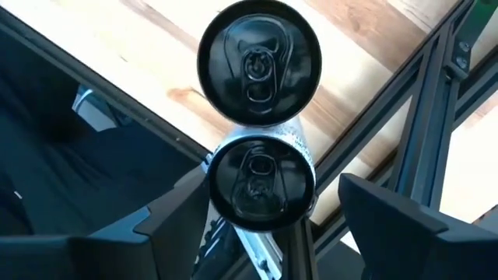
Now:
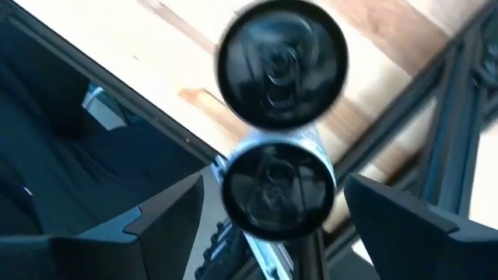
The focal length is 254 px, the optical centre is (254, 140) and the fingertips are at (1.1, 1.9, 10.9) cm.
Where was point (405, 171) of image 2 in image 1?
[386, 165]
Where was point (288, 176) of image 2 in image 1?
[270, 169]
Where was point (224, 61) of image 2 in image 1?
[206, 60]
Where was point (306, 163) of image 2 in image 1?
[287, 156]
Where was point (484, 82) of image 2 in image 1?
[456, 76]
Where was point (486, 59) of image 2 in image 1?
[458, 55]
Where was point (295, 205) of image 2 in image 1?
[277, 196]
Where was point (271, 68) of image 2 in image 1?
[251, 67]
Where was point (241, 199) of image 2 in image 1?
[227, 191]
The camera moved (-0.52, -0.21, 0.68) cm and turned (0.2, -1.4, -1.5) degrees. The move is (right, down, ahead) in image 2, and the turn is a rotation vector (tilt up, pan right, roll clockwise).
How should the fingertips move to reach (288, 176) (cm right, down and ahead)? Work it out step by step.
Match in image 1: (270, 169)
Lens distortion: small
Without the rotation = (270, 169) rotated by (-0.2, 1.4, 1.5) degrees = (275, 170)
Shift in x = 275 - 288 = -13 px
Pixels from centre = 275 - 254 = 21 px
Depth = (focal length * move right - pixels from centre * move ahead) / shift = (254 * (-0.52) - 21 * 0.68) / (-13) = (-132.08 - 14.28) / (-13) = -146.36 / (-13) = 11.3 cm
Right of the camera = (x - centre x) * depth / focal length = (288 - 254) * 11.3 / 254 = 1.5 cm
Down from the camera = (y - centre y) * depth / focal length = (176 - 140) * 11.3 / 254 = 1.6 cm
From the fingertips = (right, down, depth) - fingertips = (1.5, 1.6, 11.3) - (1.1, 1.9, 10.9) = (0.4, -0.3, 0.4) cm
Between the fingers? yes
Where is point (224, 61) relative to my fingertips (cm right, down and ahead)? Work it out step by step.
Match in image 1: (206, 60)
Lens distortion: small
Without the rotation = (206, 60) rotated by (-0.2, 1.4, 1.5) degrees = (215, 60)
Shift in x = 215 - 224 = -9 px, too small to triangulate
Estimated depth ≈ 10.5 cm
Right of the camera = (x - centre x) * depth / focal length = (224 - 254) * 10.5 / 254 = -1.2 cm
Down from the camera = (y - centre y) * depth / focal length = (61 - 140) * 10.5 / 254 = -3.3 cm
From the fingertips = (right, down, depth) - fingertips = (-1.2, -3.3, 10.5) - (1.1, 1.9, 10.9) = (-2.3, -5.2, -0.4) cm
Between the fingers? no
